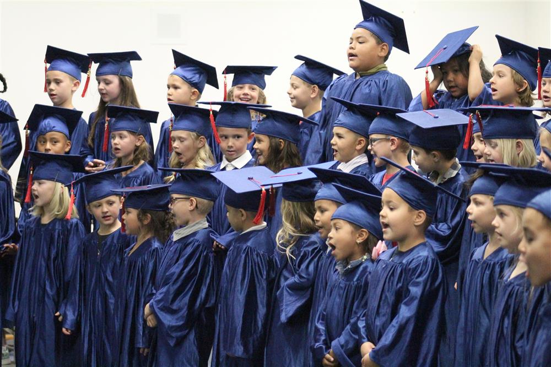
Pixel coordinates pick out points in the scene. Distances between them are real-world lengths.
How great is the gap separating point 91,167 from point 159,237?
5.06 ft

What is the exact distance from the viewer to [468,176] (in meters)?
8.31

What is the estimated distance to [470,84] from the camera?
30.8ft

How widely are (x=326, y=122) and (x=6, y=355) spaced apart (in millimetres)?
4165

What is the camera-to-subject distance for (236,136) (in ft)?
35.1

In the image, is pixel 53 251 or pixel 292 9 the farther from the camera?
pixel 292 9

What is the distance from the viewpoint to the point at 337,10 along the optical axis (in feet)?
55.2

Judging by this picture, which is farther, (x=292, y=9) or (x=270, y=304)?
(x=292, y=9)

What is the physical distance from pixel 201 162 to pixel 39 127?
1.82 metres

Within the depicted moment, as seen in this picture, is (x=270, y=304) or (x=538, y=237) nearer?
(x=538, y=237)

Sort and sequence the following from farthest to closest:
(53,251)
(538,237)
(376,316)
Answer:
(53,251) → (376,316) → (538,237)

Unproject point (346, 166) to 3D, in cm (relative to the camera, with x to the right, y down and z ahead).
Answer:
(39, -9, 924)

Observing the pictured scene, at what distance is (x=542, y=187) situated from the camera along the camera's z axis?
247 inches

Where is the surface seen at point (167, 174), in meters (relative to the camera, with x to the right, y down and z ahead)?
(-0.76, -0.06, 11.83)

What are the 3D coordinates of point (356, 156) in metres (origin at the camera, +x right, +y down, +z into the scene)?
(0.45, -0.15, 9.30)

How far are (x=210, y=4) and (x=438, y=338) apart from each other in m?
10.3

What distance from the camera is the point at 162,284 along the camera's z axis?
31.4 feet

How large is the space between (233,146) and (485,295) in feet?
13.1

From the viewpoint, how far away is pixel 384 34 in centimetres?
1034

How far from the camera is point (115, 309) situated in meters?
10.3

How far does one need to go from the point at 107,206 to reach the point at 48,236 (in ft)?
1.84

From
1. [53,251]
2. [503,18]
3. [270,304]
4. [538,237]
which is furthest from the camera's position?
[503,18]

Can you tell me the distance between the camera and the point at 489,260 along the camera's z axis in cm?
695
